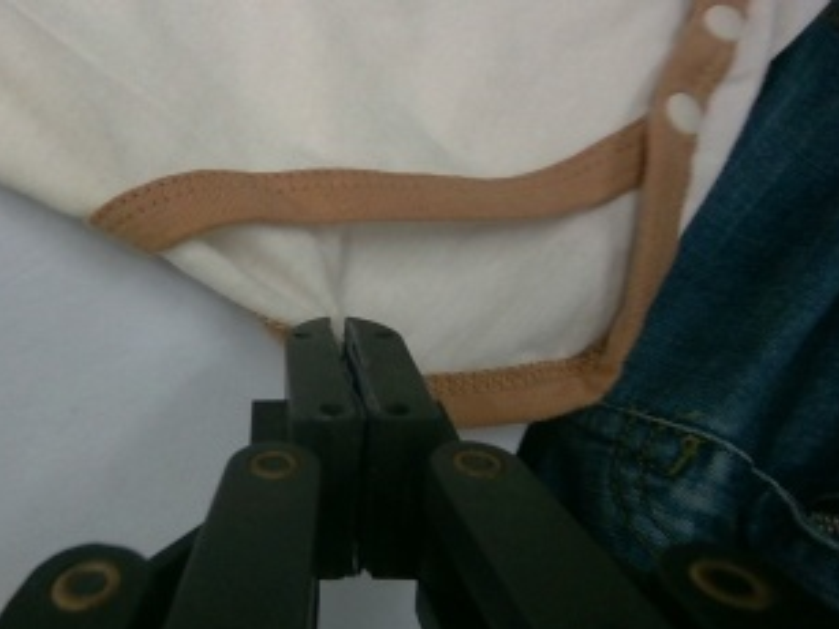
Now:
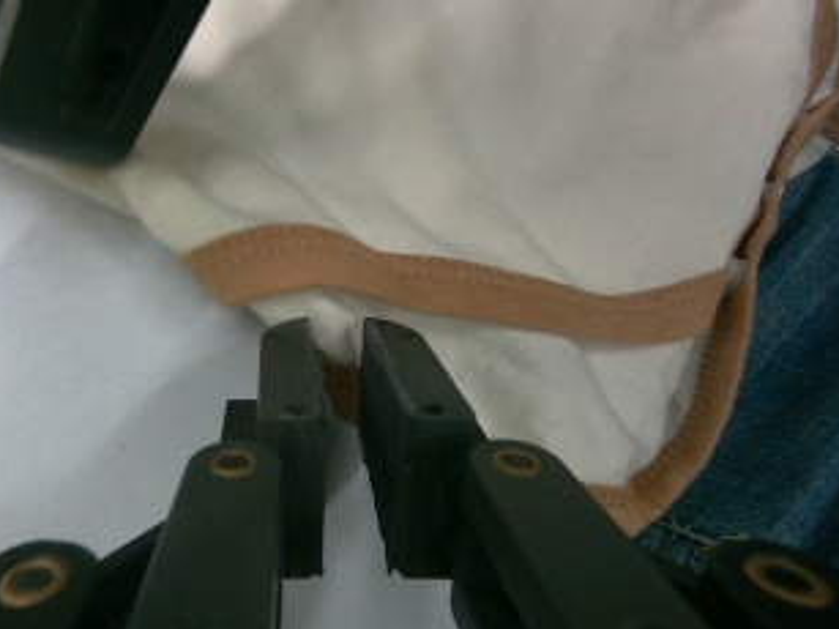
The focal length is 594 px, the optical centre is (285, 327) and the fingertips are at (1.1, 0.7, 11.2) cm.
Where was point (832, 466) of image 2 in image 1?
[783, 336]
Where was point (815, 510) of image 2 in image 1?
[766, 379]
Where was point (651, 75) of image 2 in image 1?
out of view
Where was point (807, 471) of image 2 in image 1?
[760, 344]
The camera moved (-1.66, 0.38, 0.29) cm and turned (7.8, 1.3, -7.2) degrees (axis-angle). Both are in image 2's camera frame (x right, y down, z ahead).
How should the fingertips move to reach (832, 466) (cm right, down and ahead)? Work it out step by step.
Match in image 1: (783, 336)
Lens distortion: small
Without the rotation = (783, 336) rotated by (-7.8, -1.3, 7.2) degrees = (759, 478)
Parallax in x = 759 - 832 = -73 px
Pixels from centre = 759 - 285 = 474 px
Depth = (focal length · move right - pixels from centre · move ahead) / parallax = (594 · (-1.66) - 474 · 0.29) / (-73) = (-986.04 - 137.46) / (-73) = -1123.5 / (-73) = 15.4 cm
Right of the camera = (x - centre x) · depth / focal length = (832 - 285) · 15.4 / 594 = 14.2 cm
Down from the camera = (y - centre y) · depth / focal length = (466 - 327) · 15.4 / 594 = 3.6 cm
From the fingertips = (right, down, depth) - fingertips = (14.2, 3.6, 15.4) - (1.1, 0.7, 11.2) = (13.1, 2.9, 4.2) cm
Would closing now pinch that exact spot? no
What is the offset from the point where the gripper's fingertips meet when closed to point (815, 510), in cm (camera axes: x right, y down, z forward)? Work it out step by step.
Match in image 1: (766, 379)
Lens distortion: small
Without the rotation = (766, 379) rotated by (-7.8, -1.3, 7.2) degrees = (742, 520)
Parallax in x = 742 - 815 = -73 px
Pixels from centre = 742 - 285 = 457 px
Depth = (focal length · move right - pixels from centre · move ahead) / parallax = (594 · (-1.66) - 457 · 0.29) / (-73) = (-986.04 - 132.53) / (-73) = -1118.57 / (-73) = 15.3 cm
Right of the camera = (x - centre x) · depth / focal length = (815 - 285) · 15.3 / 594 = 13.7 cm
Down from the camera = (y - centre y) · depth / focal length = (510 - 327) · 15.3 / 594 = 4.7 cm
From the fingertips = (right, down, depth) - fingertips = (13.7, 4.7, 15.3) - (1.1, 0.7, 11.2) = (12.6, 4.0, 4.1) cm
Would closing now pinch that exact spot? no
